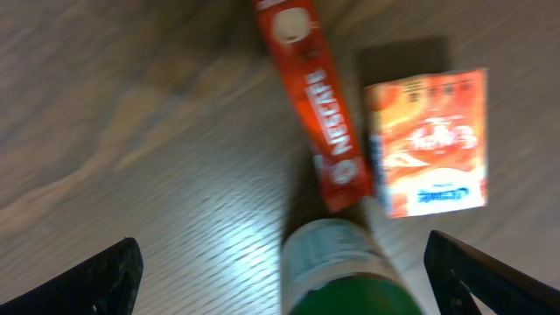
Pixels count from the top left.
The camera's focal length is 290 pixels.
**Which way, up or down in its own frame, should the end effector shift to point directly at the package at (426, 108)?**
It's up.

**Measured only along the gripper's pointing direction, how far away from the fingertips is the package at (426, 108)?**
Looks like 6.5cm.

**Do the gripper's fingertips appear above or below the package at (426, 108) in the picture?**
In the picture, the gripper's fingertips are below the package at (426, 108).

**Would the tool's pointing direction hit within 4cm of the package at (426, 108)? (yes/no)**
No

